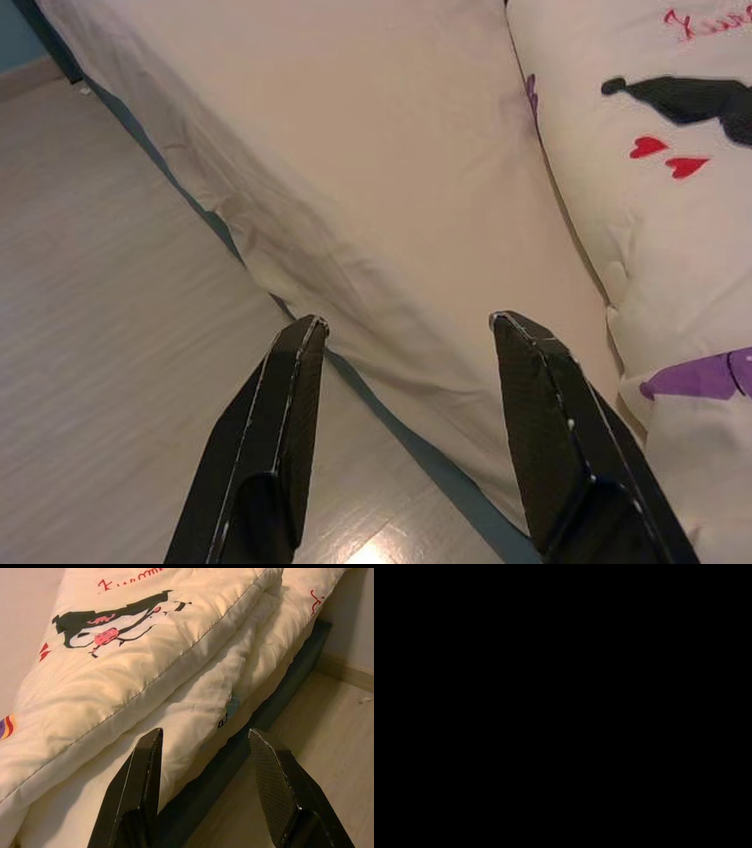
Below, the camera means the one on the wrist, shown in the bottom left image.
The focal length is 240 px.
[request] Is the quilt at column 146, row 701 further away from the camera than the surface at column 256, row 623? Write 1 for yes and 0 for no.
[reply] 0
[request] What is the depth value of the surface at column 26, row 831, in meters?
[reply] 0.178 meters, roughly.
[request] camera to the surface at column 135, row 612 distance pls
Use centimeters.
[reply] About 36.6 centimeters.
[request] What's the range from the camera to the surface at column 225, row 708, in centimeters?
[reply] 29.4 centimeters, roughly.
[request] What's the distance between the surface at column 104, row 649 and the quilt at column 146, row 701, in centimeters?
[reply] Straight line: 8.3 centimeters.
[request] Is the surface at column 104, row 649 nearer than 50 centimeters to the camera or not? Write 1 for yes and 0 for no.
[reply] 1
